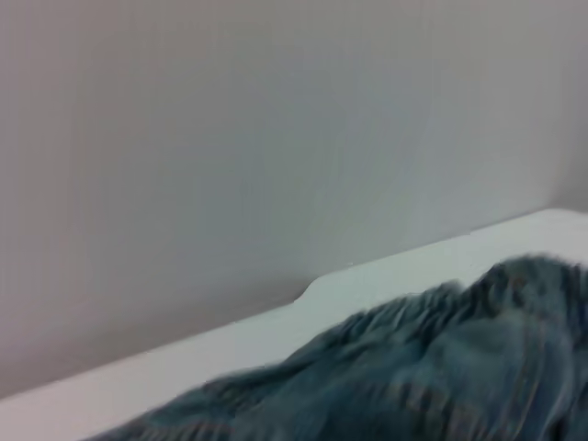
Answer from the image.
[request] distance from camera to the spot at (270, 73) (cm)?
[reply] 38
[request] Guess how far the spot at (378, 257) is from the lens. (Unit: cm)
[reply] 52
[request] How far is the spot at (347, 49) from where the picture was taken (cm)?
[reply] 41
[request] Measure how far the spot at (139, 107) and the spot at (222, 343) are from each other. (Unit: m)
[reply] 0.17
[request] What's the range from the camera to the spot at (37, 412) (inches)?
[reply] 13
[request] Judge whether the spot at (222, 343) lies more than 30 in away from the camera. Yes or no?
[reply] no
